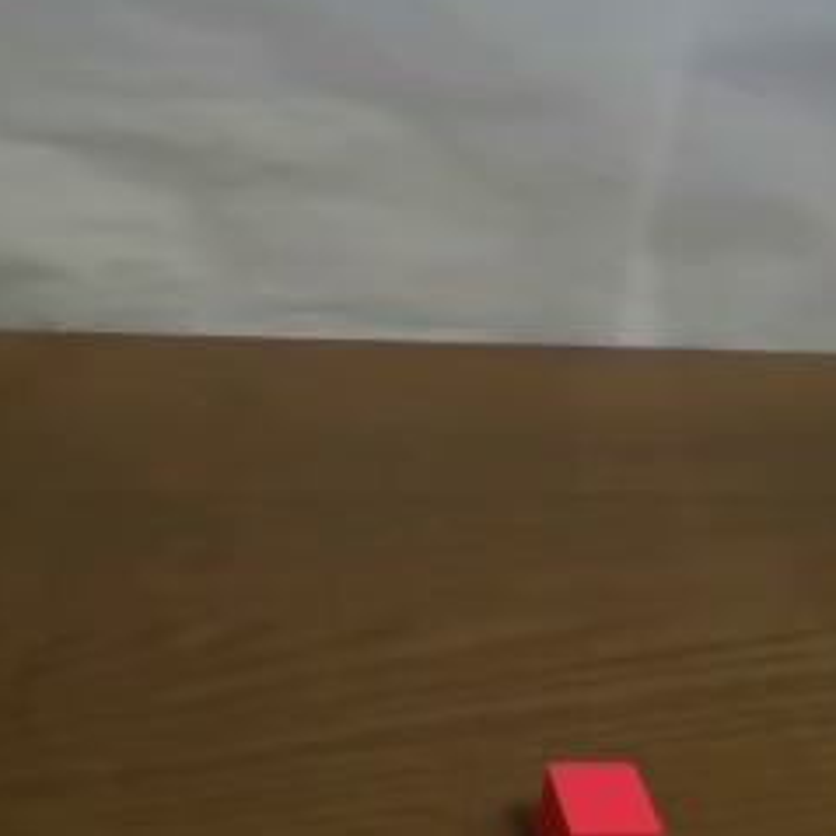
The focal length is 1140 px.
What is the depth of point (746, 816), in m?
0.35
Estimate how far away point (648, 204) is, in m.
0.63
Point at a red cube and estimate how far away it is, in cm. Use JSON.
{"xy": [592, 813], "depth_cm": 30.9}
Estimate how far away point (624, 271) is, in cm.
64.8
